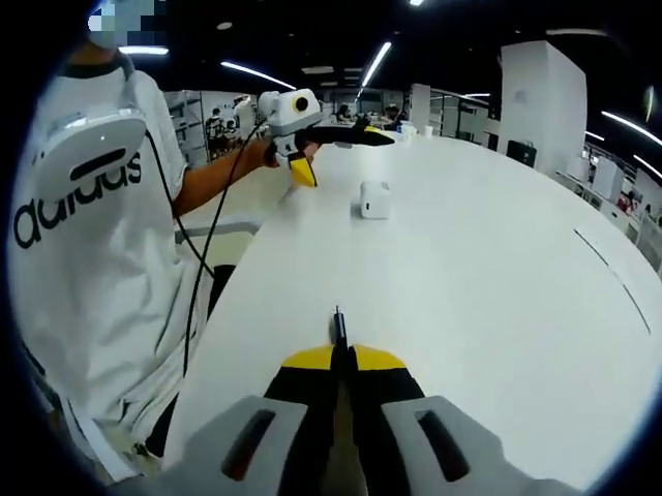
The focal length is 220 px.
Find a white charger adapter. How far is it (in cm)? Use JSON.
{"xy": [375, 191], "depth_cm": 25.2}
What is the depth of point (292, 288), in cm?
17.6
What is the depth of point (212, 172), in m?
0.357
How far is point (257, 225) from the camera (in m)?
0.450
